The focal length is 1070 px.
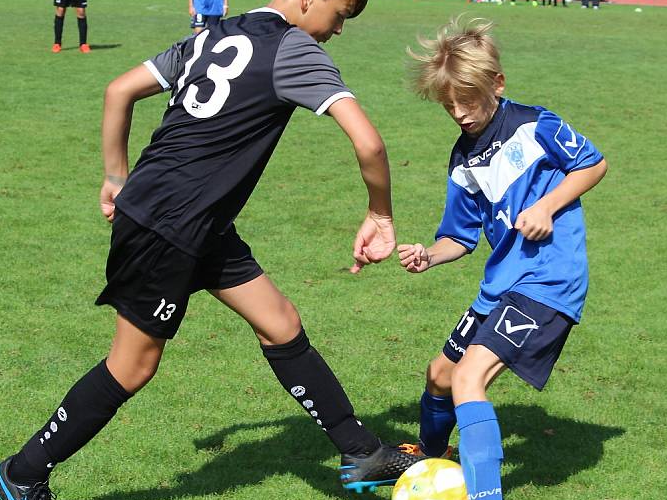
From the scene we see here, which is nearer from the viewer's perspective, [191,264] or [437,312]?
[191,264]

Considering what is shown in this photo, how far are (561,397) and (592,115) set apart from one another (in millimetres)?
8611

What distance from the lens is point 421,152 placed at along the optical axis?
11487mm

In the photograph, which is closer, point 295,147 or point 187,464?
point 187,464

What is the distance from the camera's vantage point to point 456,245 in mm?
4496

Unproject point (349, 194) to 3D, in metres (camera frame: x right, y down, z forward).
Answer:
(0.15, -0.51, 9.75)

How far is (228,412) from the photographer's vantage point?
5333mm

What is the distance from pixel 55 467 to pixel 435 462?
166 centimetres

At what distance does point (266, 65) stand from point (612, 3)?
36.2 meters

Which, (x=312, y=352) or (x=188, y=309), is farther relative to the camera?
(x=188, y=309)

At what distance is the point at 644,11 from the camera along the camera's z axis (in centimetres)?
3240

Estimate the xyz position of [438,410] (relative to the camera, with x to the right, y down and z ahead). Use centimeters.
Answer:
(45, 69, 461)

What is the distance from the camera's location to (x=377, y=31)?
2341 cm

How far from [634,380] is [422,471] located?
203cm

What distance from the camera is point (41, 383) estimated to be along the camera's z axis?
5.57m

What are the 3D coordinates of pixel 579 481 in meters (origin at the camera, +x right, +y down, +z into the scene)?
(1.07, 1.01, 4.68)

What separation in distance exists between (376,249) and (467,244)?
2.71 ft

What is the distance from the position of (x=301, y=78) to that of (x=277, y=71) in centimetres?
10

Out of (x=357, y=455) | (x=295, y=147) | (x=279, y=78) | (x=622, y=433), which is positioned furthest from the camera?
(x=295, y=147)

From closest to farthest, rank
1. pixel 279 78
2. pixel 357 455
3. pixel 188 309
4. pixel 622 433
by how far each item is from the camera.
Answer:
1. pixel 279 78
2. pixel 357 455
3. pixel 622 433
4. pixel 188 309

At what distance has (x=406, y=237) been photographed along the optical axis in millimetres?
8539

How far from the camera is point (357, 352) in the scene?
242 inches

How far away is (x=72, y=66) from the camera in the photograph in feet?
55.0
